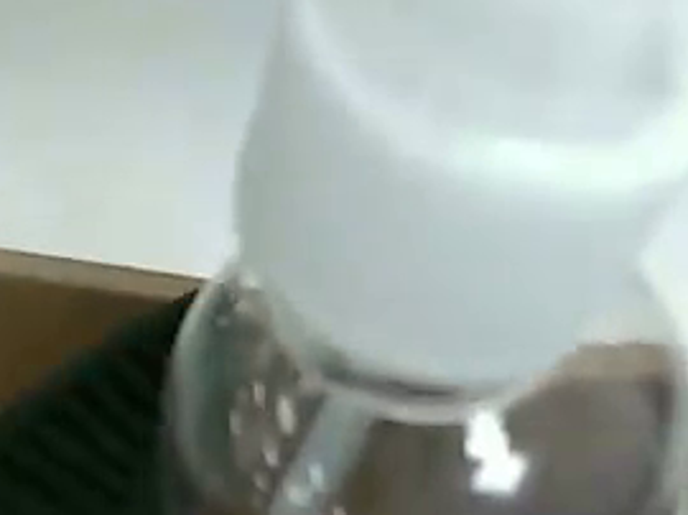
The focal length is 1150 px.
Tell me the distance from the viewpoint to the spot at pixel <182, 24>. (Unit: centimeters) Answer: ~26.3 centimeters
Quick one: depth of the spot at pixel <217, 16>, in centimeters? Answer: ~26.4 centimeters
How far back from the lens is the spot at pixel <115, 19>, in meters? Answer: ~0.266 meters
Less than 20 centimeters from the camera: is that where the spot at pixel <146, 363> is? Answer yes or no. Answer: Yes
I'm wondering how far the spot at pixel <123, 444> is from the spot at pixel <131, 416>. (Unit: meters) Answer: ~0.004 meters
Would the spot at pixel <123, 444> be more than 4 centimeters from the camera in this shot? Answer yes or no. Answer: Yes
